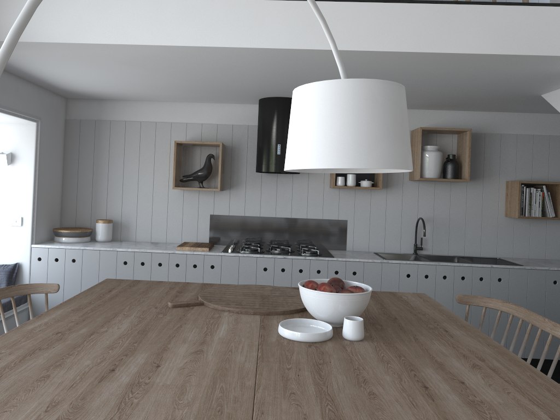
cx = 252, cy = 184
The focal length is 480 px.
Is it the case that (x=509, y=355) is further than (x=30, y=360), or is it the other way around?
(x=509, y=355)

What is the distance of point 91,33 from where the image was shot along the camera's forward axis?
290 centimetres

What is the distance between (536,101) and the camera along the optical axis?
4126 mm

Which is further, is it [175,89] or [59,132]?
[59,132]

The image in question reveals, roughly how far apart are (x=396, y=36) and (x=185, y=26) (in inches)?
49.2

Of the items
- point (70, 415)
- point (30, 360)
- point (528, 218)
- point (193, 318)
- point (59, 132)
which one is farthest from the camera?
point (59, 132)

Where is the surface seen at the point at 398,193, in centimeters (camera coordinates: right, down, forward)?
(142, 9, 469)

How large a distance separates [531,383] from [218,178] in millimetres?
3274

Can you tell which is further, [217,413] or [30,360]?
[30,360]

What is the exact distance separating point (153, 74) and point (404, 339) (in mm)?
2632

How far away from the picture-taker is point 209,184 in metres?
4.77

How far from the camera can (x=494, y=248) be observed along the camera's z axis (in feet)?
15.3

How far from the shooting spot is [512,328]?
408 cm

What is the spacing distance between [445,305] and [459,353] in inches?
101

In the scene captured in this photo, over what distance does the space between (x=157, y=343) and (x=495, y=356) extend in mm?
1211

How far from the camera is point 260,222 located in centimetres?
474

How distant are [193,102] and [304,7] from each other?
2150 mm

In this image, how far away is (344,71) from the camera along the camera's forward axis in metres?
1.70

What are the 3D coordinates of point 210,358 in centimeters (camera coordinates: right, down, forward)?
(-13, 58, 160)

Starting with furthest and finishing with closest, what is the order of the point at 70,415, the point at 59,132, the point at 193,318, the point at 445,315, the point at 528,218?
the point at 59,132 > the point at 528,218 > the point at 445,315 > the point at 193,318 > the point at 70,415

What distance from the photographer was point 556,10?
279 centimetres

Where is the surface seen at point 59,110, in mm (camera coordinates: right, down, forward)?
(-1875, -718, 4694)

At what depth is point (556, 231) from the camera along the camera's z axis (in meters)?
4.63
